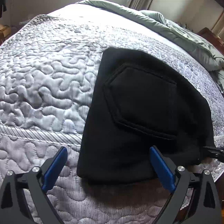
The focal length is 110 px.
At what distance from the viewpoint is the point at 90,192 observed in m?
0.097

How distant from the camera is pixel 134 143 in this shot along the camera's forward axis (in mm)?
110

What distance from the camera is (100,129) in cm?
10.7

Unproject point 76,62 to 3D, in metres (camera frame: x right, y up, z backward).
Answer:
(-0.069, 0.099, -0.186)

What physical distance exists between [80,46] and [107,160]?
0.259 meters

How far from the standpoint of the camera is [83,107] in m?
0.152

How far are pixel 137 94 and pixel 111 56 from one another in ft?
0.243

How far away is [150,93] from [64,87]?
12.8cm

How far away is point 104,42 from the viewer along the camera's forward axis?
26.5 cm

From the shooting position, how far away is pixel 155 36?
586 mm

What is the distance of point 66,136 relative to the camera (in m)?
0.126

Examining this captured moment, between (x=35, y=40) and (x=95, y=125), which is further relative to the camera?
(x=35, y=40)

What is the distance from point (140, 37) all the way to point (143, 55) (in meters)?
0.417

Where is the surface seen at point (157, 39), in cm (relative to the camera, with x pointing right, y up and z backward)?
(31.7, 50.5, -55.6)

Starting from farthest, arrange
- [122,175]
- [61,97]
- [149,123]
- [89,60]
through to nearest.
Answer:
1. [89,60]
2. [61,97]
3. [149,123]
4. [122,175]

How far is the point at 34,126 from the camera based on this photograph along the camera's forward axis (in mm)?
118

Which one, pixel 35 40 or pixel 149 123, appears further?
pixel 35 40

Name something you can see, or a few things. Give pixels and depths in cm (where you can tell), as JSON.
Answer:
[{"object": "black pants", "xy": [142, 110], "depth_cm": 12.1}, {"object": "quilted white mattress", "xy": [30, 82], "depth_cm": 13.7}, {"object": "grey-green duvet", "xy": [185, 34]}]
